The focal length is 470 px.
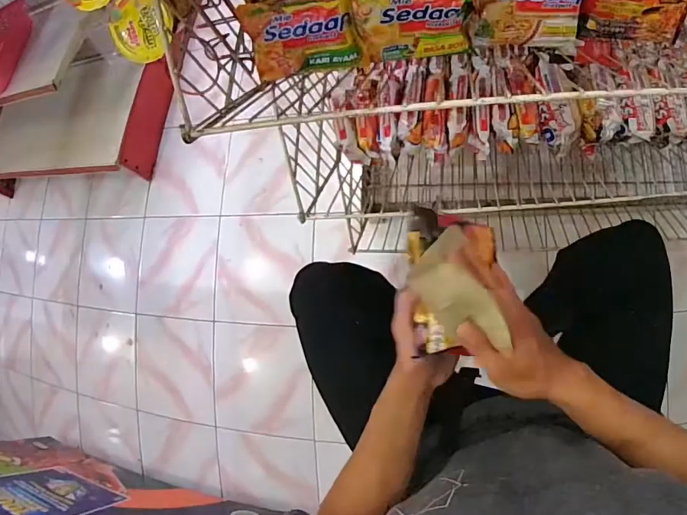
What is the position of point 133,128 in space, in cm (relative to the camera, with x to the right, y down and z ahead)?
(-67.7, -36.5, 132.6)

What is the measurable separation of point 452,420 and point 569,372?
0.640 ft

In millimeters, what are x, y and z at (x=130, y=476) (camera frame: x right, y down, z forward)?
(-639, 624, 1140)

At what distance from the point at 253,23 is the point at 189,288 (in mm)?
951

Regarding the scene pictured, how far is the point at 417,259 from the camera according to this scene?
443mm

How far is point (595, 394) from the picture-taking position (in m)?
0.374

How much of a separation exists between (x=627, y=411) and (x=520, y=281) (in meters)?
0.706

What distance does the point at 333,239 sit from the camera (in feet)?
4.002

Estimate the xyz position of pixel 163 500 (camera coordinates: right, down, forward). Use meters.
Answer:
(-0.465, 0.581, 0.965)

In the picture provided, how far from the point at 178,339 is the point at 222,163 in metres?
0.517

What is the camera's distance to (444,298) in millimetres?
390

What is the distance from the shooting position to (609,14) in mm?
411

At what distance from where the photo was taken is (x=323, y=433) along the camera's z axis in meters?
1.134

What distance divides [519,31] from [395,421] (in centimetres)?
43.8

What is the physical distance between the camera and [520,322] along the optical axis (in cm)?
39.8

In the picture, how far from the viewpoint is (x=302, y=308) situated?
0.709 metres

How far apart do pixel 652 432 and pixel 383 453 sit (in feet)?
0.870

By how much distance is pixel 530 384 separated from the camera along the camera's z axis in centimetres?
38.7
